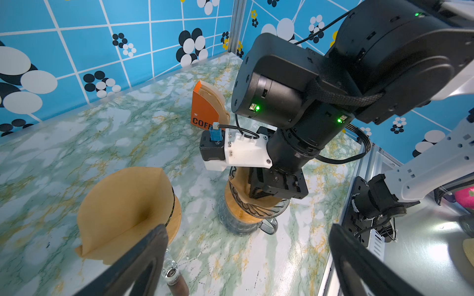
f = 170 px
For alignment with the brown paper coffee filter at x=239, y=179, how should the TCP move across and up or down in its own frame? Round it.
Left: 1 centimetre; down: 9 centimetres.
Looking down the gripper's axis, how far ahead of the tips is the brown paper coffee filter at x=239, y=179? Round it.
15 centimetres.
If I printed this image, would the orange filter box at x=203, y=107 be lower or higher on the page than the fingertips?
In the image, the orange filter box at x=203, y=107 appears higher than the fingertips.
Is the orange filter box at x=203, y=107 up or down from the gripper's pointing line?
Shift down.
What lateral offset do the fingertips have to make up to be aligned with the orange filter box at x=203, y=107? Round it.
Left: 11 centimetres.
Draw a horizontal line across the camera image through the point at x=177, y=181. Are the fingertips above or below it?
In the camera image, the fingertips are below the point at x=177, y=181.
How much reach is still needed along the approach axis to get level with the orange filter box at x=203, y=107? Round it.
38 centimetres.
